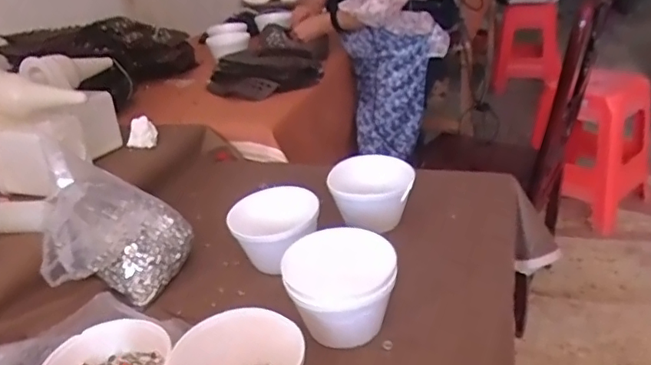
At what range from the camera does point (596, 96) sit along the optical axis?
181.0 cm

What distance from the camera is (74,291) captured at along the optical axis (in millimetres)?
731

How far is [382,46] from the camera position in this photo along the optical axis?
149.7cm

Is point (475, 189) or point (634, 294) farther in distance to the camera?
point (634, 294)

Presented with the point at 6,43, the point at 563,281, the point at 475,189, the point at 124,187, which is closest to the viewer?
the point at 124,187

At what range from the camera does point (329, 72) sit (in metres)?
1.45

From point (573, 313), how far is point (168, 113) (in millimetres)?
1221

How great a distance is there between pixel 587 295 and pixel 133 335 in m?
1.42

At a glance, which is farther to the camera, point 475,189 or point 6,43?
point 6,43

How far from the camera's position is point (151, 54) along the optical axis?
4.658ft

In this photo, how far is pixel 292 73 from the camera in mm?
1289

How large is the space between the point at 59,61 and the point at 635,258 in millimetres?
1652

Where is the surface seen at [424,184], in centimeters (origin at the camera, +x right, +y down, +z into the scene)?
(15.6, 0.3, 87.3)

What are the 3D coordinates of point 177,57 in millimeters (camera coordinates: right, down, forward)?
(-422, -358, 1586)

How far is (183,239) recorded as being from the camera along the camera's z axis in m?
0.77

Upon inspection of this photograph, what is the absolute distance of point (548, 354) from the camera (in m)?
1.45

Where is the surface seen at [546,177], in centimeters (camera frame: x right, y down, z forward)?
(64.9, -1.5, 163.3)

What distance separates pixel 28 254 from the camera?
2.398ft

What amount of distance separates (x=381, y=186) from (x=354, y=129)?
2.630ft

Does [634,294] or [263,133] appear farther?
[634,294]

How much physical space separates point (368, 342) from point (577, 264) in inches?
51.40

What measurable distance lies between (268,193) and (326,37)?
791 millimetres

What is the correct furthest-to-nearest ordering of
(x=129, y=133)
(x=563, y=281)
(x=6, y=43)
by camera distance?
(x=563, y=281) → (x=6, y=43) → (x=129, y=133)
